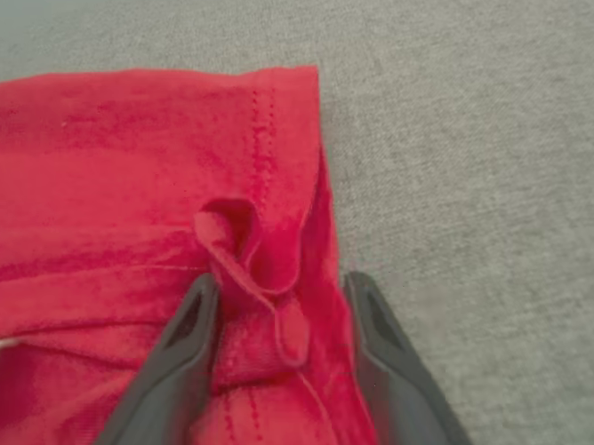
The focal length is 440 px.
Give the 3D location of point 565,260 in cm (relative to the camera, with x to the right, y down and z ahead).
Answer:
(5.1, 0.7, 8.5)

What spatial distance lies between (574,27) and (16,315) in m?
0.171

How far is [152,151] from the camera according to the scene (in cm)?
11.7

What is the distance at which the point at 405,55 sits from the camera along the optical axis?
138 mm

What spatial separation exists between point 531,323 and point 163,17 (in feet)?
0.619

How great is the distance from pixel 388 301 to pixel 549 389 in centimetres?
3.0

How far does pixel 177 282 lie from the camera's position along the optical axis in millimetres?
97

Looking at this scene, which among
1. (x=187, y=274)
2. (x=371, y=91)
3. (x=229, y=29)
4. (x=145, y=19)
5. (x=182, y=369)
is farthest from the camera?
(x=145, y=19)

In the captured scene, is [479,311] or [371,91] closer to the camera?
[479,311]

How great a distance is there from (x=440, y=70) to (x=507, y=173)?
0.044m

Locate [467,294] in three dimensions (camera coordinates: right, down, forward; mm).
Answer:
(32, 14, 84)

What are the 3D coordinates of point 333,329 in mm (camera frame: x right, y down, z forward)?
(7, 22, 88)

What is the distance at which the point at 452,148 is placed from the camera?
10.9 cm

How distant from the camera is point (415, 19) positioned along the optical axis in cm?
15.2

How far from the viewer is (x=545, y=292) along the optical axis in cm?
8.2

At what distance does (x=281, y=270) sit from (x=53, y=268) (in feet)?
0.180

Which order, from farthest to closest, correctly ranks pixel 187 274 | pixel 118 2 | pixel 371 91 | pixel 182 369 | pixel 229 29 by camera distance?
1. pixel 118 2
2. pixel 229 29
3. pixel 371 91
4. pixel 187 274
5. pixel 182 369

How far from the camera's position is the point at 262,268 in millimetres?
95

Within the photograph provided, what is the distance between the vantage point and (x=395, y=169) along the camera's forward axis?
0.108 meters

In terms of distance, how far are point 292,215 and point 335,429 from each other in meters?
0.046

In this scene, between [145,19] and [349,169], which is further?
[145,19]

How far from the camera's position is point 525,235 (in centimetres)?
9.0

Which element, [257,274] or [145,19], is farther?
[145,19]
